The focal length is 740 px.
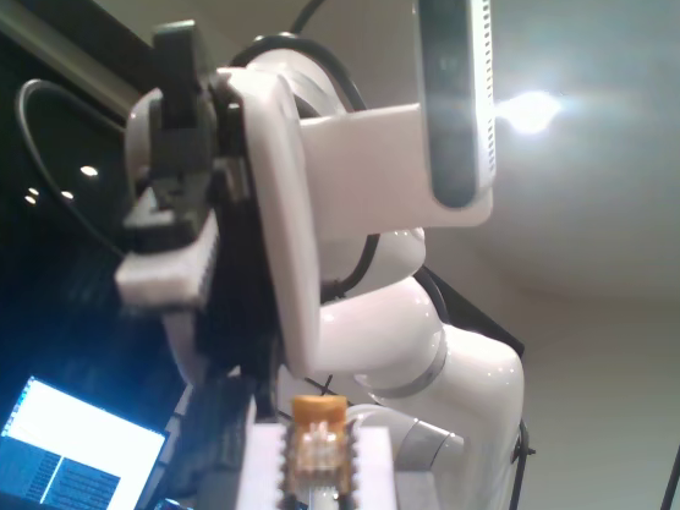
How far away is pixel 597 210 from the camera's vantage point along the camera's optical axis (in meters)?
2.82

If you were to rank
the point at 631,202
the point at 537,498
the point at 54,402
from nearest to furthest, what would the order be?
the point at 54,402
the point at 631,202
the point at 537,498

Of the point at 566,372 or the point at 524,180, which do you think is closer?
the point at 524,180

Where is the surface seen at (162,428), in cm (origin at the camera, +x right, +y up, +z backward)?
(-57.5, -56.1, -240.4)

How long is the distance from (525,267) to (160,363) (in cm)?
169.5

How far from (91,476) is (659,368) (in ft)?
7.40

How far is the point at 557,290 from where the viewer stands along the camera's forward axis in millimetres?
3559

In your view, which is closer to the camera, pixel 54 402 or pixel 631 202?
pixel 54 402

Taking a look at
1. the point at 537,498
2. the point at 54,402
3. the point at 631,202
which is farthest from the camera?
the point at 537,498

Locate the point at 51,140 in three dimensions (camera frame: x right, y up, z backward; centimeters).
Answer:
(-103.8, 41.3, -271.1)

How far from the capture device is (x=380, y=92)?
98.37 inches

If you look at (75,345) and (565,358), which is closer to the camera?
(75,345)

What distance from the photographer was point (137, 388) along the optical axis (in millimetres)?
2881

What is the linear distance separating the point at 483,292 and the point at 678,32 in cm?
184.0

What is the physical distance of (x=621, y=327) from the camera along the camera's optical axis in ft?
10.95

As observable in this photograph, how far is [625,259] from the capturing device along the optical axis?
3062mm

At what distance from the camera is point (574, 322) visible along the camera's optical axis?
353.1 cm

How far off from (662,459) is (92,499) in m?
2.08

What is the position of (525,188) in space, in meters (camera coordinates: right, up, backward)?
(0.708, 0.252, -2.869)

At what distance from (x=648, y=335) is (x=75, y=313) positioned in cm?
236.4

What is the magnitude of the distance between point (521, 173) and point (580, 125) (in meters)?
0.39

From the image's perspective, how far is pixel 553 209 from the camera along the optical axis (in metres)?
2.92

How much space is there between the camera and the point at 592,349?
337.8 centimetres
